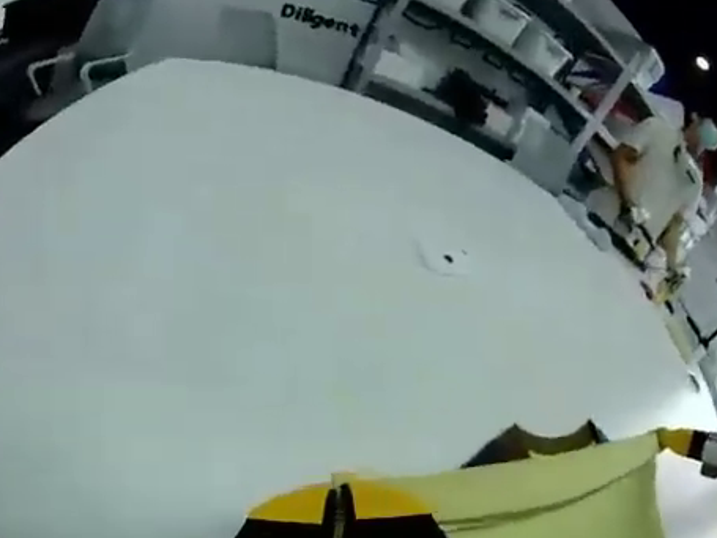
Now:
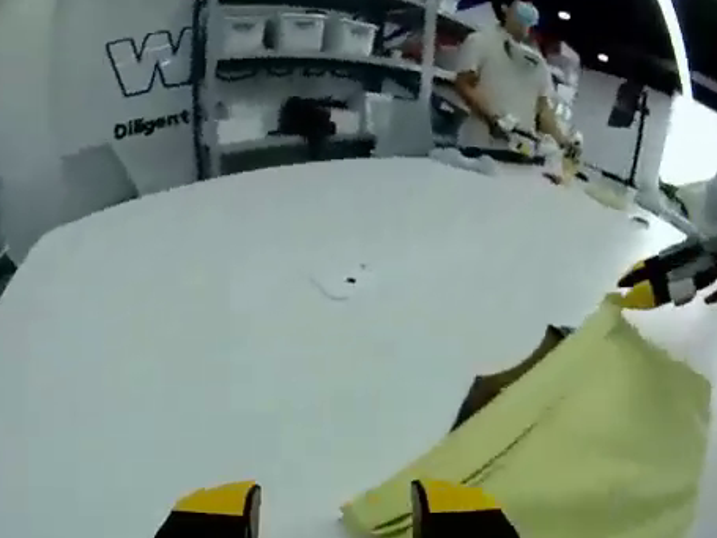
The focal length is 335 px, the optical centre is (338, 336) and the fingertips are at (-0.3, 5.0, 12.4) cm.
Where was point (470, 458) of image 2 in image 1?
[471, 503]
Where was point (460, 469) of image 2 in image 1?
[460, 509]
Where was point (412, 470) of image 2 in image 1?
[415, 481]
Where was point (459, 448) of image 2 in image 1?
[465, 487]
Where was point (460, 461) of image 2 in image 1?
[462, 500]
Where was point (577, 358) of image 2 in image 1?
[597, 470]
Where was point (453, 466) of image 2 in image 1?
[455, 501]
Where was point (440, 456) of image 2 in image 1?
[447, 484]
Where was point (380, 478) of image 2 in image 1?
[384, 471]
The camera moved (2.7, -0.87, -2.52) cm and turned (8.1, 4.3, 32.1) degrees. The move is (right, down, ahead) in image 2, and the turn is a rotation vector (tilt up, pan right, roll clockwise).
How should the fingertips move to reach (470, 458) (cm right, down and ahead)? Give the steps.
Same point in image 1: (471, 503)
Lens distortion: too large to triangulate
Estimated depth ≈ 16.8 cm
Right of the camera ≈ 7.4 cm
Down from the camera ≈ 6.8 cm
Offset = (right, down, depth) - fingertips = (7.4, 6.8, 16.8) - (-0.3, 5.0, 12.4) = (7.7, 1.8, 4.4) cm
Between the fingers? no
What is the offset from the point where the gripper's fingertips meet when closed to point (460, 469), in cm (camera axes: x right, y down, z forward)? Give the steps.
Same point in image 1: (460, 509)
Lens distortion: too large to triangulate
Estimated depth ≈ 16.2 cm
Right of the camera ≈ 6.6 cm
Down from the camera ≈ 7.2 cm
Offset = (right, down, depth) - fingertips = (6.6, 7.2, 16.2) - (-0.3, 5.0, 12.4) = (6.9, 2.2, 3.8) cm
Between the fingers? no
